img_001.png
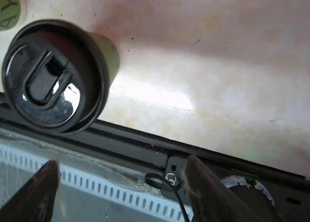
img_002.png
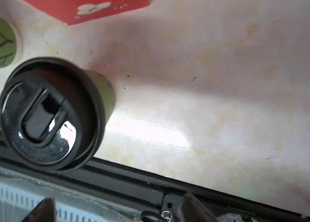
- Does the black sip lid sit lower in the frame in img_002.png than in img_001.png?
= yes
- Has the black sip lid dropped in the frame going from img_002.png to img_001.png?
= no
